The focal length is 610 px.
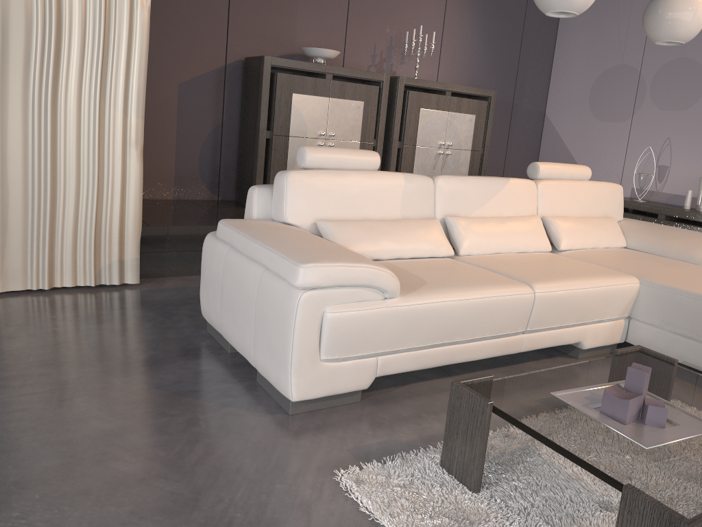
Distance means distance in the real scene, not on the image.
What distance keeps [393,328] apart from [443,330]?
0.24 meters

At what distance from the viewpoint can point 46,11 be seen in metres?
2.82

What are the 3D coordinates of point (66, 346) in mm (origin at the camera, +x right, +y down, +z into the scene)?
(-1130, 448, 2414)

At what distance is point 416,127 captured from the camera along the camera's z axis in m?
4.99

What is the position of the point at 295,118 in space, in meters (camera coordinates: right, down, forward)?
(-0.40, -0.83, 4.40)

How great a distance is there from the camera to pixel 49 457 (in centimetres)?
167

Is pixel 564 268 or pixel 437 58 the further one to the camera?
pixel 437 58

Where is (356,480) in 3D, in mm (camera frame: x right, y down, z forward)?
(14, 679, 1668)

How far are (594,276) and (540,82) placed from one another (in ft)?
13.0

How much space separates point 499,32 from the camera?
228 inches

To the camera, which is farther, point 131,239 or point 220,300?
point 131,239

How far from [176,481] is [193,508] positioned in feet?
0.42

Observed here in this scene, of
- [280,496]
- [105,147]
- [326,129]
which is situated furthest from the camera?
[326,129]

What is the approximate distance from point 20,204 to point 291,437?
6.23ft

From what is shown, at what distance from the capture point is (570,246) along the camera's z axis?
10.8ft

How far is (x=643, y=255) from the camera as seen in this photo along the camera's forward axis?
3.35 metres

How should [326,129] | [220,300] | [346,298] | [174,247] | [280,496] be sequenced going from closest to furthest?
[280,496], [346,298], [220,300], [174,247], [326,129]

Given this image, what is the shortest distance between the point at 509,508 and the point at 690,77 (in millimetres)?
4655

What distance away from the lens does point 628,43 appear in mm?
5511

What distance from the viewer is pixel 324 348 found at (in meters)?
2.00

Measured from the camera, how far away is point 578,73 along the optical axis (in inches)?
235

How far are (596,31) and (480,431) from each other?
523 centimetres

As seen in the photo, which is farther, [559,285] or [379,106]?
[379,106]
